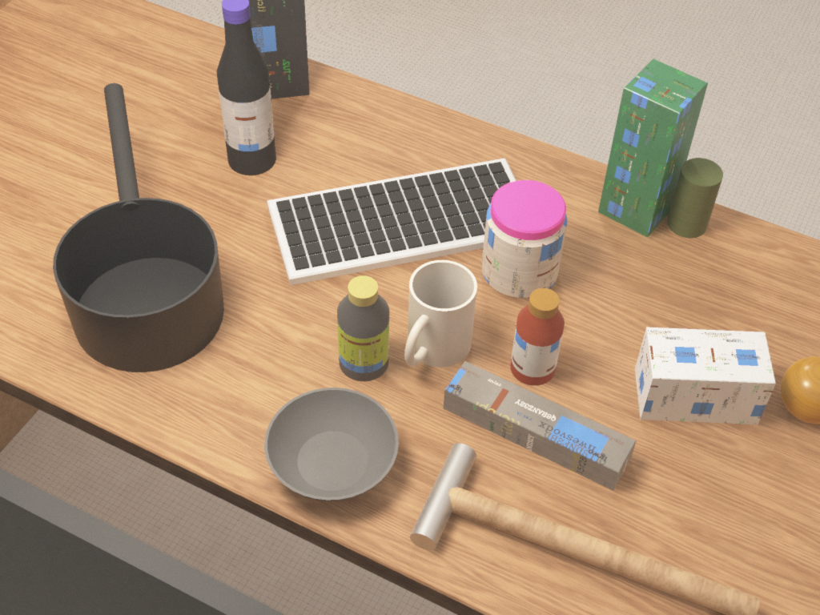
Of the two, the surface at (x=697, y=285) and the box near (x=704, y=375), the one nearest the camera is the box near (x=704, y=375).
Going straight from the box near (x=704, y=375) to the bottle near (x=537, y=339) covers 17 centimetres.
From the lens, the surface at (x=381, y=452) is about 117 centimetres away.
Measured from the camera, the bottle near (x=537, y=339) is 119 centimetres away.
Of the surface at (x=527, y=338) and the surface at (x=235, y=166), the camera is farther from the surface at (x=235, y=166).
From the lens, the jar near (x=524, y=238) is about 125 centimetres away.
